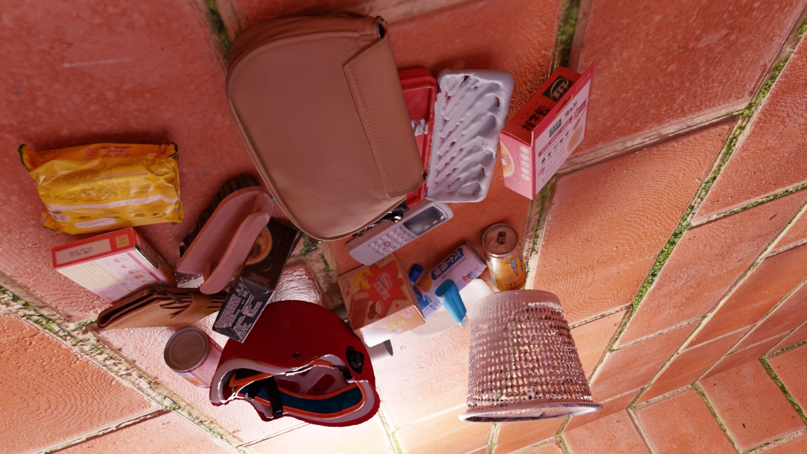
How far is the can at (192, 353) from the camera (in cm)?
84.4
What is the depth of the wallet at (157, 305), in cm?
71.1
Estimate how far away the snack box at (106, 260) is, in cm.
62.9
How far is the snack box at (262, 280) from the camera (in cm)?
69.7
